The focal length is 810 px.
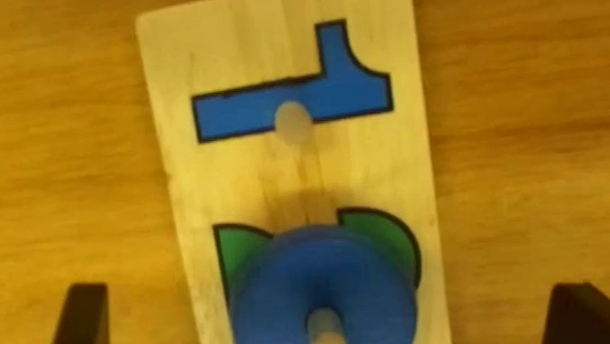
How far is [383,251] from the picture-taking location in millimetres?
175

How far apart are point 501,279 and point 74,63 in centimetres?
10.6

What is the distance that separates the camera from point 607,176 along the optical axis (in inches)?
7.32

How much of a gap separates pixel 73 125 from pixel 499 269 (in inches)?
3.95

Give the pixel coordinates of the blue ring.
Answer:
(273,321)

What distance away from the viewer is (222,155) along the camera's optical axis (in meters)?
0.175

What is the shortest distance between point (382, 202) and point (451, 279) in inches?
1.03

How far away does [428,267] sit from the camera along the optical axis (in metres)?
0.184

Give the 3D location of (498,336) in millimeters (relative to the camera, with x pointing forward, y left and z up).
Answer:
(193, -44, -38)

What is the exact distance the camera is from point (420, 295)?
0.605 feet

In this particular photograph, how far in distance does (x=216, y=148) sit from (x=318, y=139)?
2.2 cm

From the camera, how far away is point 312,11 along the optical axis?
0.170 m

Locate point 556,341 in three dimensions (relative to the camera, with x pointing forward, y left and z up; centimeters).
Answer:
(16.5, -4.8, -3.3)

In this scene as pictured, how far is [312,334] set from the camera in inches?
6.58

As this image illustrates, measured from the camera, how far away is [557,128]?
0.183m
